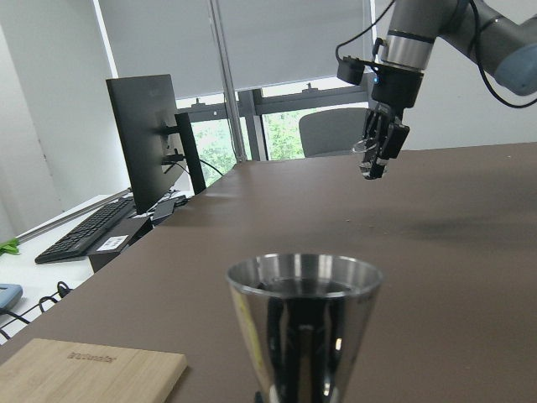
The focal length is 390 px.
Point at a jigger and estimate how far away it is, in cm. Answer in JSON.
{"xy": [303, 306], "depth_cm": 13.0}
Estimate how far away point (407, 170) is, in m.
1.080
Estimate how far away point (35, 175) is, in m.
2.254
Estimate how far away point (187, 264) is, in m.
0.725
